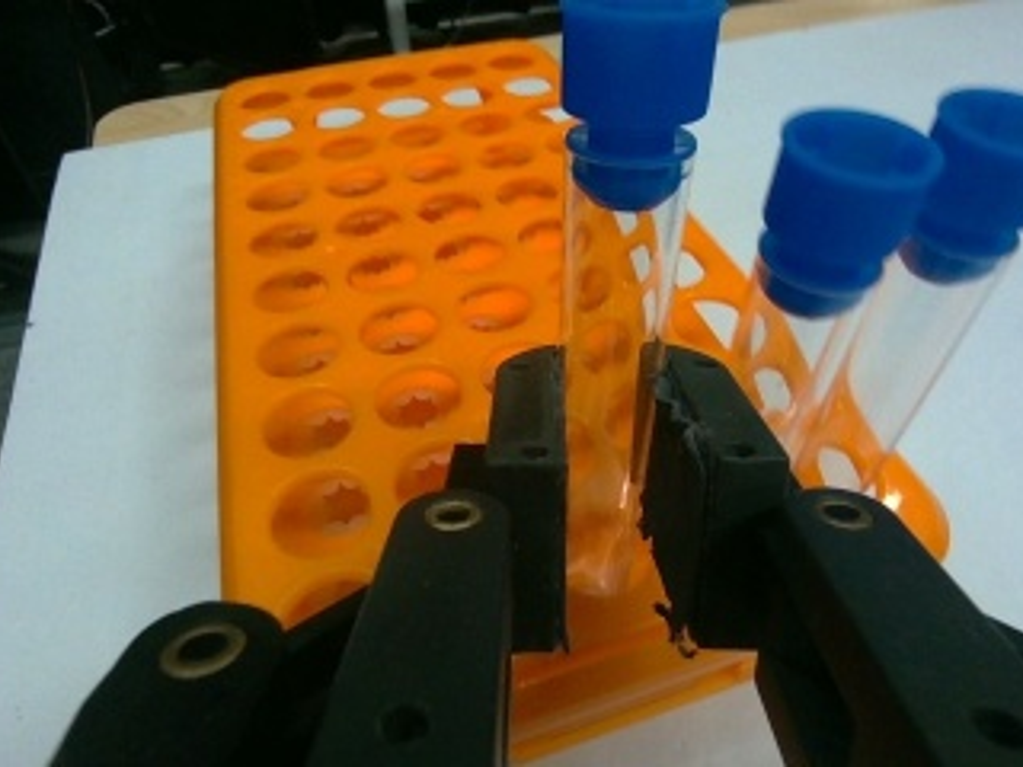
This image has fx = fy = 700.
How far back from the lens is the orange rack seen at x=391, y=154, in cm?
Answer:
21.5 centimeters.
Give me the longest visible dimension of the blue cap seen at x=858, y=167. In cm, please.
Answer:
2.2 centimeters.
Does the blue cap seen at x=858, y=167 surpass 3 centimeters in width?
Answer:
No.
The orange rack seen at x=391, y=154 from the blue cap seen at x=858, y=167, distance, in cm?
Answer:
17.0 centimeters.
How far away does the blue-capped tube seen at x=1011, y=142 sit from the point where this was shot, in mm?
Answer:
80 millimeters.
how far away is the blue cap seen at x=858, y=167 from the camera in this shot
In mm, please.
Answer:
73 millimeters.
